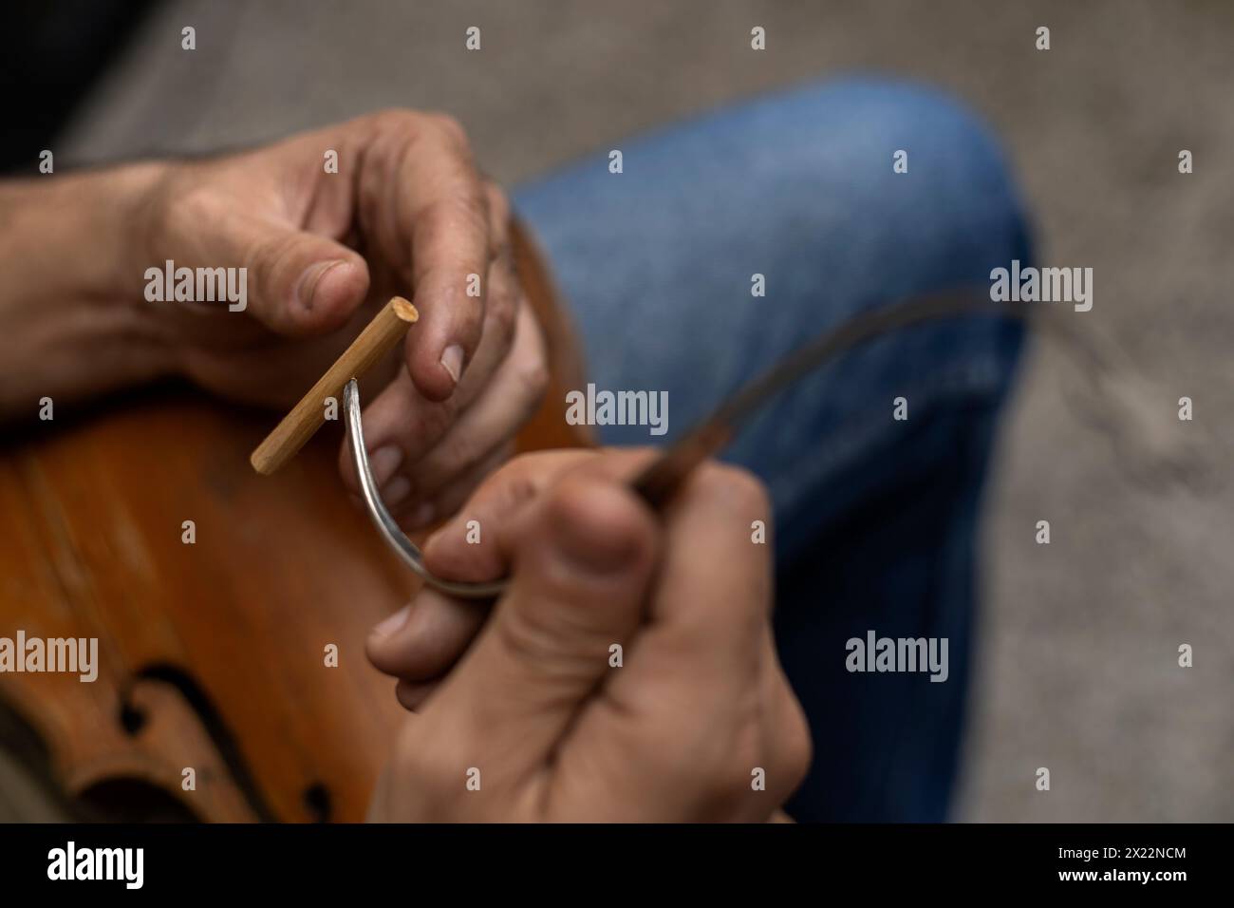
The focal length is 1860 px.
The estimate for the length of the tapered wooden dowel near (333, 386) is 5.6 cm.
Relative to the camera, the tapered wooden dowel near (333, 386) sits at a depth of 45.8 cm.
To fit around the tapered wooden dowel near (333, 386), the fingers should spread 0.6 cm.
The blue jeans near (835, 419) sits 73.0 cm from the camera.
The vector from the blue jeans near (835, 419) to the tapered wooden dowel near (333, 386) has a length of 31.3 cm.
